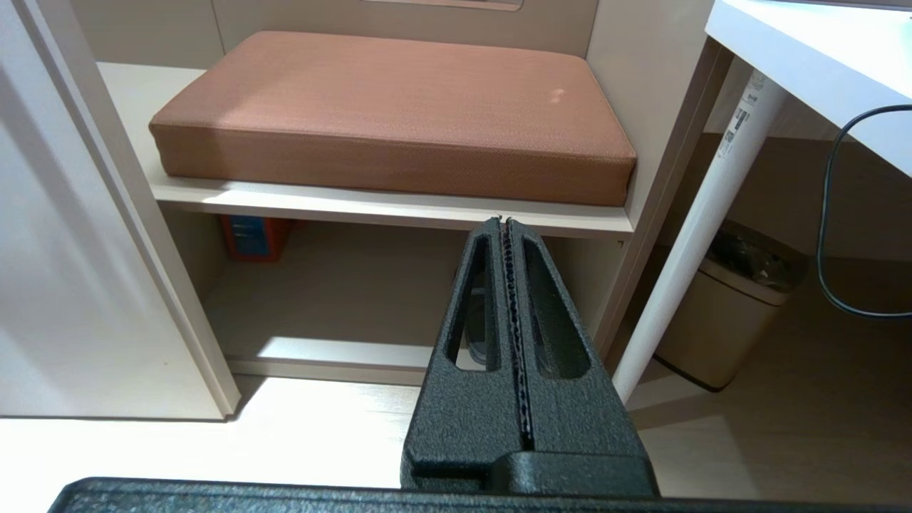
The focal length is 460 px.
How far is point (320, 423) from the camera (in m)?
0.846
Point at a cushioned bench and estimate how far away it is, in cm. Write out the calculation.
Pixel: (391, 114)
Edge pixels: (171, 99), (623, 131)
Size in the image = √((623 - 171)² + (131 - 99)²) = 453 px
Real size ≈ 66.0 cm
Distance = focal length × real size / size in the image = 460 × 66.0 / 453 = 67.0 cm
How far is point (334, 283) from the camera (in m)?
1.020
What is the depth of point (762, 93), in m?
0.440
